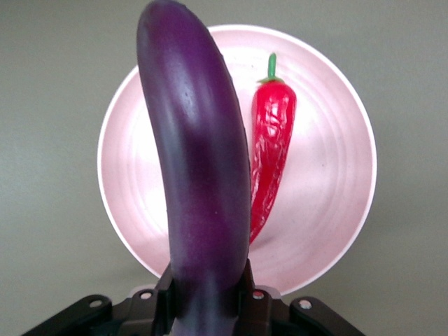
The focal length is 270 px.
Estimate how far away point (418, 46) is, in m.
0.193
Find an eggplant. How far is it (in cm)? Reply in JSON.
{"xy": [199, 175], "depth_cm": 10.6}
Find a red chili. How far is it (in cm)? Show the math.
Location: (269, 157)
Edge pixels: (261, 230), (277, 76)
Size in pixels = sqrt((277 - 261)^2 + (230 - 76)^2) = 155 px
True size ≈ 11.2 cm
Distance from the camera = focal length * true size / size in pixels = 270 * 11.2 / 155 = 19.5 cm
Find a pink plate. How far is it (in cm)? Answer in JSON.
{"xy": [329, 203], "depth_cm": 20.5}
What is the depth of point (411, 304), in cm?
21.8
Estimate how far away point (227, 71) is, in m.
0.107
